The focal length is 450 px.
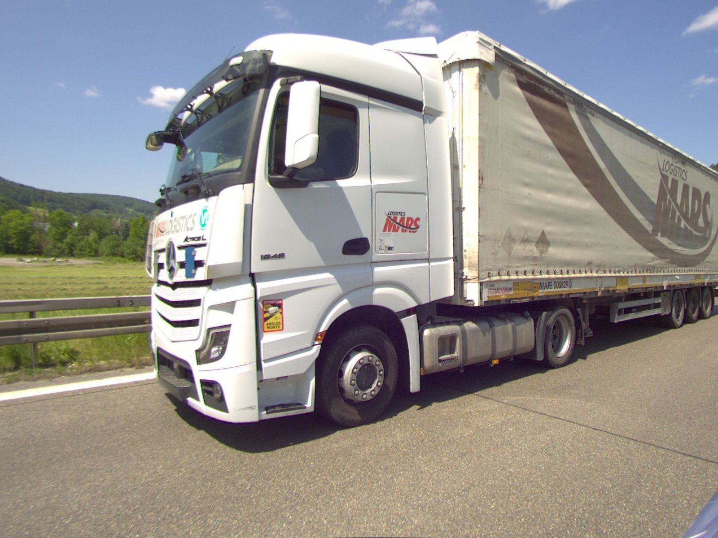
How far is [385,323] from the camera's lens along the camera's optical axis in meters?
5.28

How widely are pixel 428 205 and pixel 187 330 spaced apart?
2.74 metres

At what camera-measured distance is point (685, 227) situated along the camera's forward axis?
10.0m

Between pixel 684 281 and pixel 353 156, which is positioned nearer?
pixel 353 156

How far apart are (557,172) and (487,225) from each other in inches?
73.0

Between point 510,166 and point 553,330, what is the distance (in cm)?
236

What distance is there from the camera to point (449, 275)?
16.0 feet

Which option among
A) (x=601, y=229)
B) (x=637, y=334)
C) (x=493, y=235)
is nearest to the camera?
(x=493, y=235)

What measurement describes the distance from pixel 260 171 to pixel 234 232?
56cm

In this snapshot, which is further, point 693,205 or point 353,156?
point 693,205

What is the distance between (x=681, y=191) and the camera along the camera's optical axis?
32.2ft

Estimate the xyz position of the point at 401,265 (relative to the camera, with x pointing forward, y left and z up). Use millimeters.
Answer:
(4479, -430, 34)

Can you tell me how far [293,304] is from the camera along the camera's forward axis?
146 inches

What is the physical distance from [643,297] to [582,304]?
8.64 feet

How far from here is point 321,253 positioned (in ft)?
12.8

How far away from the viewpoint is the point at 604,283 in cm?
720

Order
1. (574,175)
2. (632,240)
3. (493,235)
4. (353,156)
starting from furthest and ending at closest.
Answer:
(632,240)
(574,175)
(493,235)
(353,156)

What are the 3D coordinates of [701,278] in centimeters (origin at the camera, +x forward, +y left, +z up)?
(1088, -864, -23)

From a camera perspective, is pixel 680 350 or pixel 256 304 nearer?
pixel 256 304

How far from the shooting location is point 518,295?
5.68 m

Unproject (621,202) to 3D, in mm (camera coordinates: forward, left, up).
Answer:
(7664, -4635, 1130)

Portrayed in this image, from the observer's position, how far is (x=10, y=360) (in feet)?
21.3

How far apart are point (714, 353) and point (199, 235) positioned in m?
8.02
